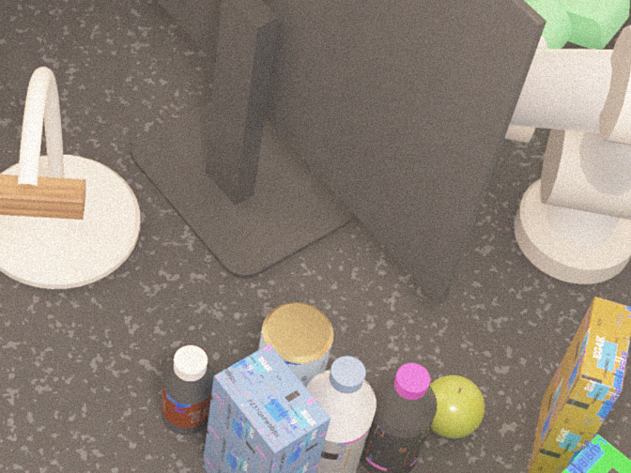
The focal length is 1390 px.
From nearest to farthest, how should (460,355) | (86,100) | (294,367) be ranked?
1. (294,367)
2. (460,355)
3. (86,100)

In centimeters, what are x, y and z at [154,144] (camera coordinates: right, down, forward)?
(-17.7, -10.1, 152.5)

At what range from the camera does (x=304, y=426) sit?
1.160 m

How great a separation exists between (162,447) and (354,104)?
1.227ft

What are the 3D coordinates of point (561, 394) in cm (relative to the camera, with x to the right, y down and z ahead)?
(22.7, 14.6, 128.7)

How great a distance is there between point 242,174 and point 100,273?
181 mm

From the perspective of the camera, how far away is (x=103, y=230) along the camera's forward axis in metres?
1.439

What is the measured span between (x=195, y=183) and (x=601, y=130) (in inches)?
18.68

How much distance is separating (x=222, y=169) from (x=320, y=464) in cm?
36.2

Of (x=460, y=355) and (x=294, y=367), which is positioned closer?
(x=294, y=367)

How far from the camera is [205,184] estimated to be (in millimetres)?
1502

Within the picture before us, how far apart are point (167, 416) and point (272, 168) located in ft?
1.104

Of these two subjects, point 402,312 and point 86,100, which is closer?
point 402,312

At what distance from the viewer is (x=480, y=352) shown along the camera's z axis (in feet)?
4.690

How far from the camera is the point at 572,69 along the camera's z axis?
1.270 meters

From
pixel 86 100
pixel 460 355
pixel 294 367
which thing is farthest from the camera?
pixel 86 100

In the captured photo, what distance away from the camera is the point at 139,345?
1384 mm

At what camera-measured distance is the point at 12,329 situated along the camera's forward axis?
1377 millimetres

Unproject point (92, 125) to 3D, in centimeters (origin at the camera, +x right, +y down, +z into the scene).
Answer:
(-24.9, -12.4, 154.4)

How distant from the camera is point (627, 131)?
1170 millimetres

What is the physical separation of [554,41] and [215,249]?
420 mm

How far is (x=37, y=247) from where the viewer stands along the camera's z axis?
1.417 metres
